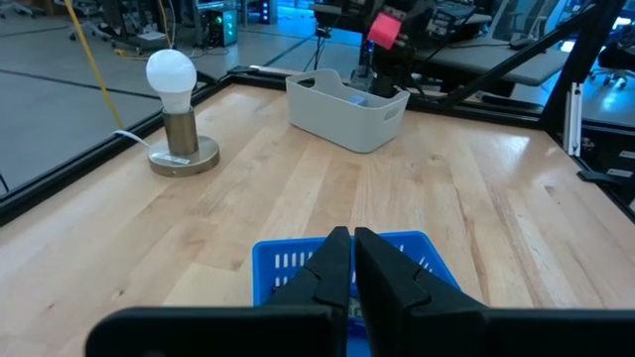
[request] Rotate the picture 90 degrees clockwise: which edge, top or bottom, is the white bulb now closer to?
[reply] top
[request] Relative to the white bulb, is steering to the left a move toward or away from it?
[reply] toward
